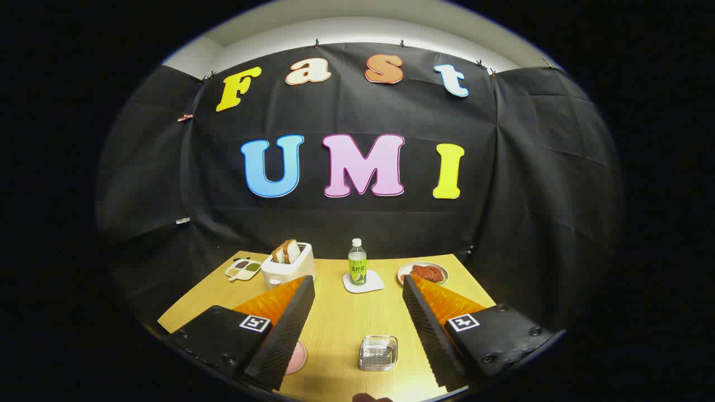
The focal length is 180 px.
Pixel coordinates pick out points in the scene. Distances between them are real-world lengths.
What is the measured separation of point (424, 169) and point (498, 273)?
80.0 cm

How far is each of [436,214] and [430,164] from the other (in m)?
0.281

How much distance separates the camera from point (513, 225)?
73.2 centimetres

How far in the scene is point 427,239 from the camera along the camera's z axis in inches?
34.81

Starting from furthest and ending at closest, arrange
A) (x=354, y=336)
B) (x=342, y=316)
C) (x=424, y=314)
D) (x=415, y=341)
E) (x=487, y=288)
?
(x=487, y=288) → (x=342, y=316) → (x=354, y=336) → (x=415, y=341) → (x=424, y=314)

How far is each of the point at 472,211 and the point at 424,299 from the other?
37.34 inches

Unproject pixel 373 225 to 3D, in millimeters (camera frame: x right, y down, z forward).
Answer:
(52, 91, 856)

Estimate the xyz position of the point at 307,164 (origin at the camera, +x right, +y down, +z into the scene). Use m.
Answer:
(-0.249, -0.229, 0.784)

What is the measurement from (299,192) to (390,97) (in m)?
0.692

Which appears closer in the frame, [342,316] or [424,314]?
[424,314]

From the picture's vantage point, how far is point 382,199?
83.2 cm

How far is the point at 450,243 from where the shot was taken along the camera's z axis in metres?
0.904

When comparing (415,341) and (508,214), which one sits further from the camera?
(508,214)

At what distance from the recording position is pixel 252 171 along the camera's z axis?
0.778 m

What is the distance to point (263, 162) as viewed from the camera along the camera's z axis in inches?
30.28

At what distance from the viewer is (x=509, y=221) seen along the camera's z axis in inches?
29.70

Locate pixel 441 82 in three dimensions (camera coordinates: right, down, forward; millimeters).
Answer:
(443, -812, 719)

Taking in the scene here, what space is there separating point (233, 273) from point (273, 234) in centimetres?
32.6

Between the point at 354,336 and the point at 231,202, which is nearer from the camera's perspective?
the point at 354,336

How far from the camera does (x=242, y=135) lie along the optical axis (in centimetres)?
72.9

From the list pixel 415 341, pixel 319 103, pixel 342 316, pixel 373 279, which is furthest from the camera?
pixel 319 103

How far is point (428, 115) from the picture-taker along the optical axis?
758 mm

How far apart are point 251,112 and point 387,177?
0.818 meters
